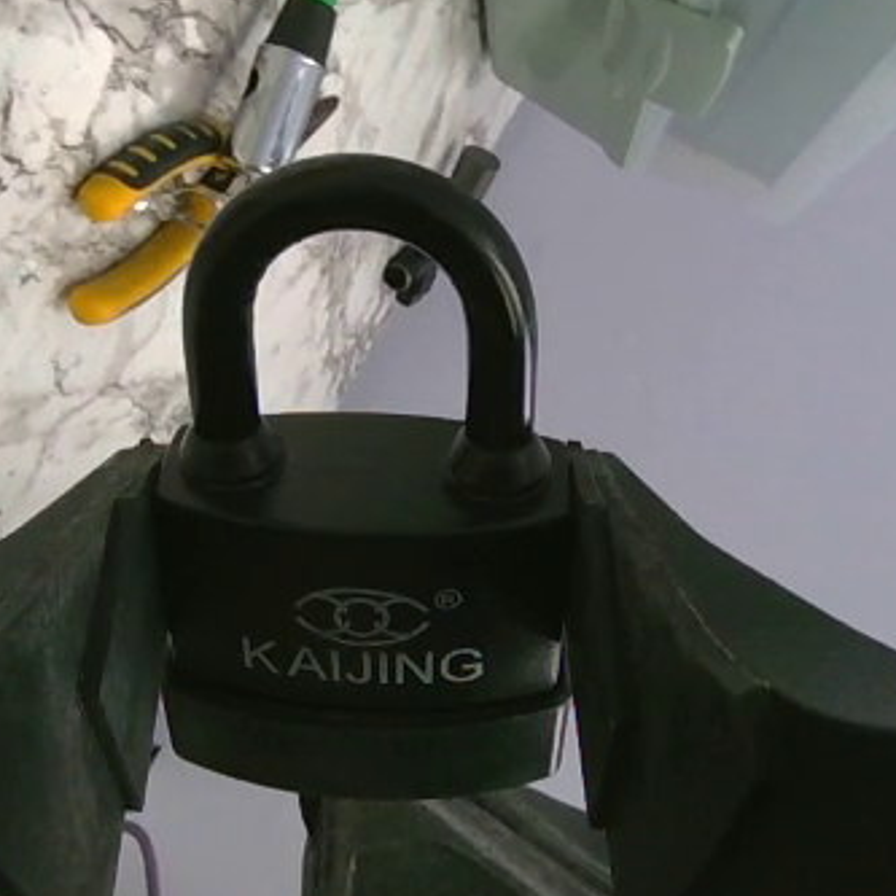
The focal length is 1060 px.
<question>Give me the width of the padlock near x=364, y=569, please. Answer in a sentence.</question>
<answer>Measured across, the padlock near x=364, y=569 comes to 5.2cm.</answer>
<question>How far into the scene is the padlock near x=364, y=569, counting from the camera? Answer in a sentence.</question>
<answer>The camera sees the padlock near x=364, y=569 at a depth of 12.4cm.</answer>
